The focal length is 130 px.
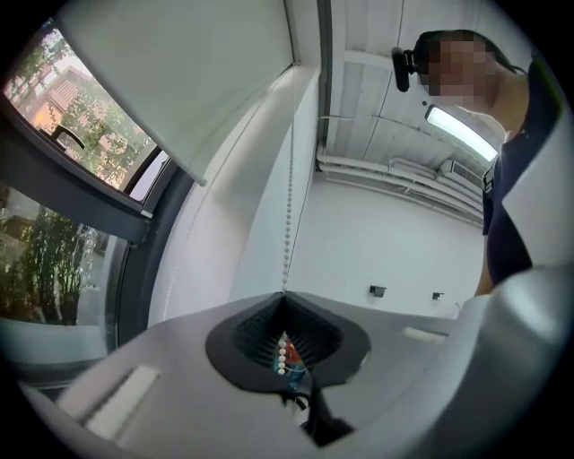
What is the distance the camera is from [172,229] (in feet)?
0.973

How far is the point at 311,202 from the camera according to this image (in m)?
1.953

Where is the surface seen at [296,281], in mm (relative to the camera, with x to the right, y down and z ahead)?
(154, 660, 1577)

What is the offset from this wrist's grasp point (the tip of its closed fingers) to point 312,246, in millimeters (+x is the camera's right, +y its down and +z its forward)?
(367, 196, 1620)

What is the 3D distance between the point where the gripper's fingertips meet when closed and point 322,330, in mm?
48

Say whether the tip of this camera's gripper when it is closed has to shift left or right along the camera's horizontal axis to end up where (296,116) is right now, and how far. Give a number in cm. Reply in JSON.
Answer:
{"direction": "right", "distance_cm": 3.6}

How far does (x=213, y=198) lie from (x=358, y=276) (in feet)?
5.998

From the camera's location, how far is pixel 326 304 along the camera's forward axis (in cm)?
8.1

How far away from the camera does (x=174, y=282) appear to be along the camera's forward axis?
24.8cm

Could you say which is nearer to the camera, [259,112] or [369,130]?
[259,112]

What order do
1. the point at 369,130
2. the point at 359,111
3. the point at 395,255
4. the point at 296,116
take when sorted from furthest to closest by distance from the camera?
the point at 395,255 → the point at 369,130 → the point at 359,111 → the point at 296,116

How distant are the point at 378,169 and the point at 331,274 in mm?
1566

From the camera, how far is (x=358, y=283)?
4.998 ft

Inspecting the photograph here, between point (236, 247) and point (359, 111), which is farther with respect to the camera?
point (359, 111)

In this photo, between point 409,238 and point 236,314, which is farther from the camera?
point 409,238

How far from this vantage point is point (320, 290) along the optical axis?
5.018 ft

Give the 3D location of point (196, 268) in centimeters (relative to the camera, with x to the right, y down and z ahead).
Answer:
(-18.3, 8.8, 25.0)

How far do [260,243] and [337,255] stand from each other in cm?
158.8

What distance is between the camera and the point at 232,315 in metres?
0.069

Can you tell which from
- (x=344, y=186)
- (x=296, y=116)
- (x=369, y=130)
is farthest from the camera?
(x=344, y=186)

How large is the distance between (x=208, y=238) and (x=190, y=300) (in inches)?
5.45

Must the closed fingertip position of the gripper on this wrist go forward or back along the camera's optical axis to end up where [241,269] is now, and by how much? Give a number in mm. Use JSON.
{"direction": "forward", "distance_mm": 138}

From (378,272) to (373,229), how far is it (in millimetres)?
600

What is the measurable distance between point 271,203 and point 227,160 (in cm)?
18.3

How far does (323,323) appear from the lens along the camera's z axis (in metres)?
0.065

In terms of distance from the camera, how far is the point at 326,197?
6.449ft

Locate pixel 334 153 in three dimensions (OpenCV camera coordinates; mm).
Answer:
(757, -1086, 1789)
